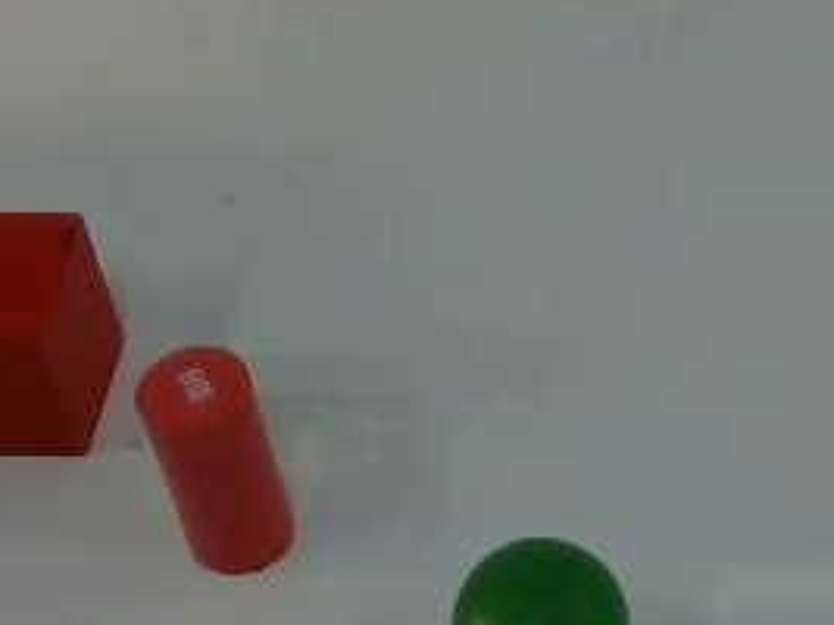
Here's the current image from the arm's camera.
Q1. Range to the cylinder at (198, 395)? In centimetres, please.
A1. 46.9 centimetres

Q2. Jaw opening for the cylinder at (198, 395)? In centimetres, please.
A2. 2.7 centimetres

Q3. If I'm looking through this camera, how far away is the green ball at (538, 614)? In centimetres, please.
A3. 45.3 centimetres

